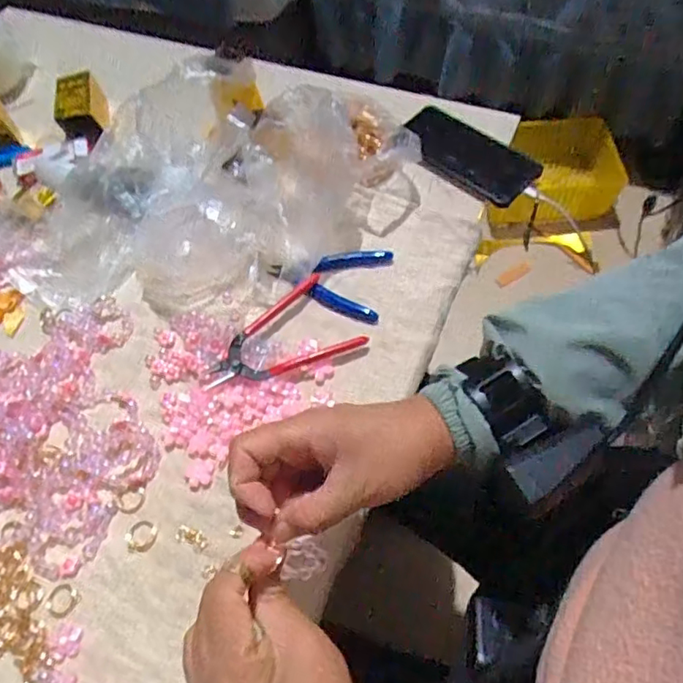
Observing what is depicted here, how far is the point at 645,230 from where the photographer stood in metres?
1.189

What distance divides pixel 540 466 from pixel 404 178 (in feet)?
1.286

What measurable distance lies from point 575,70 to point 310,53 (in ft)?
2.142

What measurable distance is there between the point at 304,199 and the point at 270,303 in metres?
0.115

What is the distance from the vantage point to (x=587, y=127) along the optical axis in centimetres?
124.3

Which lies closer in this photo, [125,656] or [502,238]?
[125,656]

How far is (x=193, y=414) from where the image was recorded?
49.0 centimetres

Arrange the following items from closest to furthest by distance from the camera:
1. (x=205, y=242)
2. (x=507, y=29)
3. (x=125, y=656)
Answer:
(x=125, y=656) → (x=205, y=242) → (x=507, y=29)

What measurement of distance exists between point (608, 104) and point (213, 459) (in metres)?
1.547

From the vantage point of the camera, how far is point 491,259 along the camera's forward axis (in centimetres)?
118.2

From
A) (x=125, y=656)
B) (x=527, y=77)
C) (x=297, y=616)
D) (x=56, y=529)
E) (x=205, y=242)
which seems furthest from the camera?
(x=527, y=77)

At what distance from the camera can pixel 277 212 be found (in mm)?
541

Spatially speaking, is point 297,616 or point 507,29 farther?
point 507,29

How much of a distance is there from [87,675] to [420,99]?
66.1 cm

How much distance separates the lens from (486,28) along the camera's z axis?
1.215 m

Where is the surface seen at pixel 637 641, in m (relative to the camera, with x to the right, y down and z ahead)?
(0.128, 0.130, 0.245)

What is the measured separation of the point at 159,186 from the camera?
1.886ft

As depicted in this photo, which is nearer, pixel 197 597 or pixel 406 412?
pixel 406 412

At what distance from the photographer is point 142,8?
1.193 m

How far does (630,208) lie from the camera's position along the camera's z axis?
1.217 m

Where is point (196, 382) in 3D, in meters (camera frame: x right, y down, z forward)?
(-0.129, 0.037, 0.505)

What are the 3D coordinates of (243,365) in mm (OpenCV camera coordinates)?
(-86, 22, 500)

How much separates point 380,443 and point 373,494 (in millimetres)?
30
